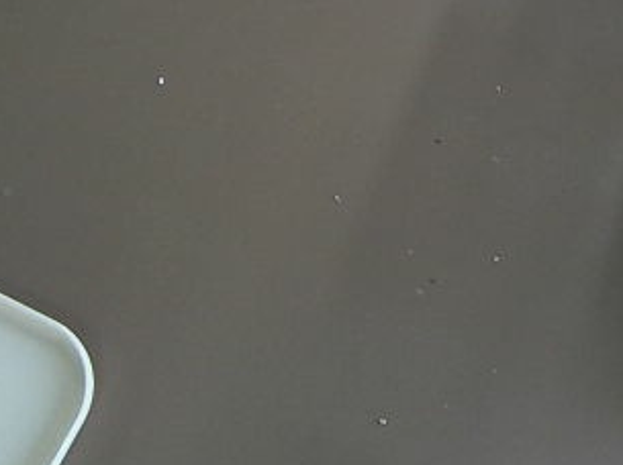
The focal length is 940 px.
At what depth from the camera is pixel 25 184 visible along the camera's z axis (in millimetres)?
502

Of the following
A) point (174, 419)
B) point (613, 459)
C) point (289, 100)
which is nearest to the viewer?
point (613, 459)

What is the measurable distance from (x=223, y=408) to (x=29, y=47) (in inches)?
8.76

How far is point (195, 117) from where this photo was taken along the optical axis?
502 millimetres

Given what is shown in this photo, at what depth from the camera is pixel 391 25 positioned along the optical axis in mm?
504

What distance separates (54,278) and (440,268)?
0.627 ft

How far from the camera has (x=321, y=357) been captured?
1.515 feet

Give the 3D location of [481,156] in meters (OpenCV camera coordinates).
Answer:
(0.087, -0.039, 0.479)

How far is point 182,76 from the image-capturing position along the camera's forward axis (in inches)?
20.04

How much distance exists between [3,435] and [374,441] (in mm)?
174

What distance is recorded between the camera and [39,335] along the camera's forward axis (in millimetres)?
476

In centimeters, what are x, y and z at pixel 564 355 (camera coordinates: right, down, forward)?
(12.2, 6.0, 44.9)

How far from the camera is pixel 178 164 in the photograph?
49.6 cm

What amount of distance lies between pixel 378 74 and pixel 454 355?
0.504 feet

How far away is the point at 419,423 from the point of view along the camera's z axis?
0.449m

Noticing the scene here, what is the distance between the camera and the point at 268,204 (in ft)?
1.591

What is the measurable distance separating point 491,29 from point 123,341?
248 millimetres

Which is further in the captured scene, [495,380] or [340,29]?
[340,29]

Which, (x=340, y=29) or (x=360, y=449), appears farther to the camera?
(x=340, y=29)

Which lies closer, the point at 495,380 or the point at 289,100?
the point at 495,380

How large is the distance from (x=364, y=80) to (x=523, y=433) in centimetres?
19.7

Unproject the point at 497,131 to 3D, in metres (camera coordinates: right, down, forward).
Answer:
(0.096, -0.052, 0.482)

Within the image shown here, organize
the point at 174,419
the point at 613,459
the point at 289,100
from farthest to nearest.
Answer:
the point at 289,100 > the point at 174,419 > the point at 613,459
